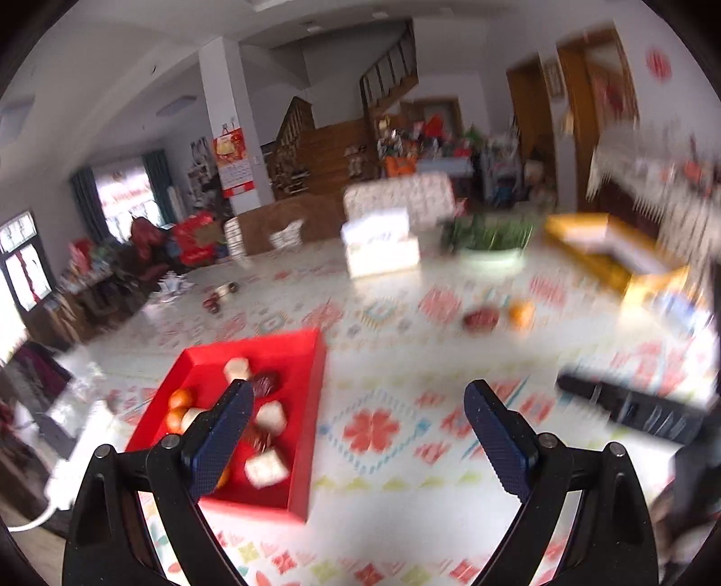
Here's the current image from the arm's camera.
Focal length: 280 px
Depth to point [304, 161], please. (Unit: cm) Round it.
385 centimeters.
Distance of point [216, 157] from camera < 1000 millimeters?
No.
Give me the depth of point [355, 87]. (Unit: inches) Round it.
The depth is 157 inches.
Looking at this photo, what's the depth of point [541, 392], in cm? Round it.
About 23 centimeters.
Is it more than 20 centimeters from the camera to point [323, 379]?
Yes.
